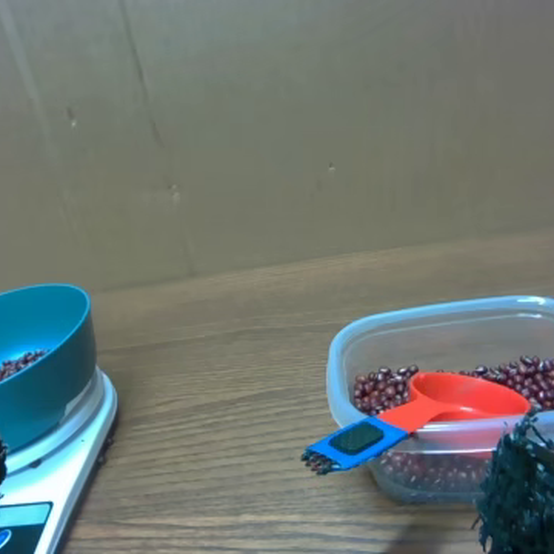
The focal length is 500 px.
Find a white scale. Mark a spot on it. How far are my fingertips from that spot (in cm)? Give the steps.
Where the fingertips would meet: pixel (248, 458), depth ≈ 9.5 cm
White scale: pixel (54, 467), depth ≈ 34.8 cm
Ahead = object depth - fingertip depth = 34.8 - 9.5 = 25.3 cm
Right of the fingertips ≈ -13.6 cm
Down from the fingertips ≈ 10.0 cm
Straight-line distance = √(ahead² + right² + down²) = √(25.3² + (-13.6)² + 10.0²) = 30.4 cm
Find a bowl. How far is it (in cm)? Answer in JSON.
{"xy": [33, 317], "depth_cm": 44.5}
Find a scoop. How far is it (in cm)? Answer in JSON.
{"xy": [450, 397], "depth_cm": 28.1}
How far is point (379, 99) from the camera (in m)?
0.543
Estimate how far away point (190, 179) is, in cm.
60.7
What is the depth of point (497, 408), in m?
0.268
